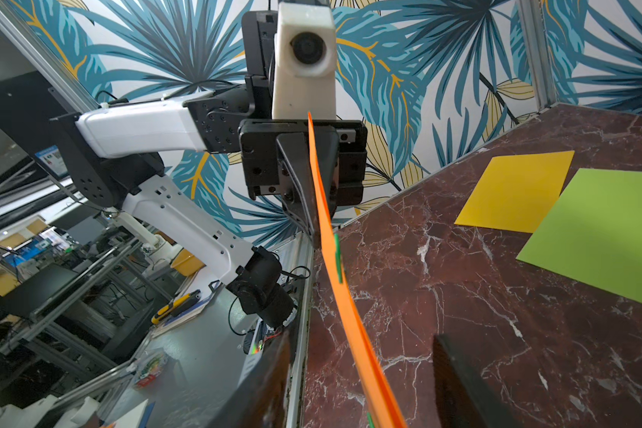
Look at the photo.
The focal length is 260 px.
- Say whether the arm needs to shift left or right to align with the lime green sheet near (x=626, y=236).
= right
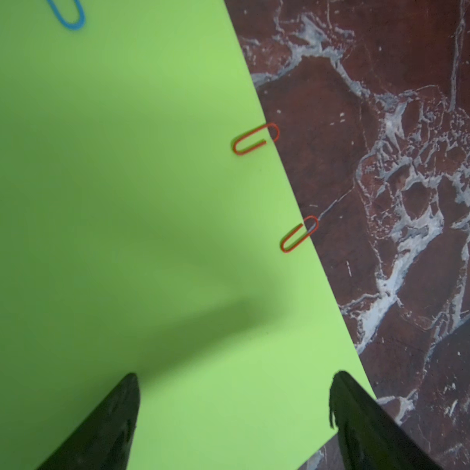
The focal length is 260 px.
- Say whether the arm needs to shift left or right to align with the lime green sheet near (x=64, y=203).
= left
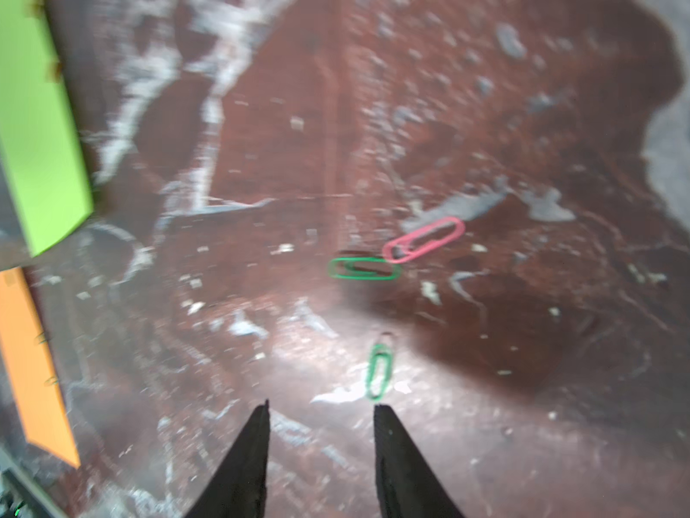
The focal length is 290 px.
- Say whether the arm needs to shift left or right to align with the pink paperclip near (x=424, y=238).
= right
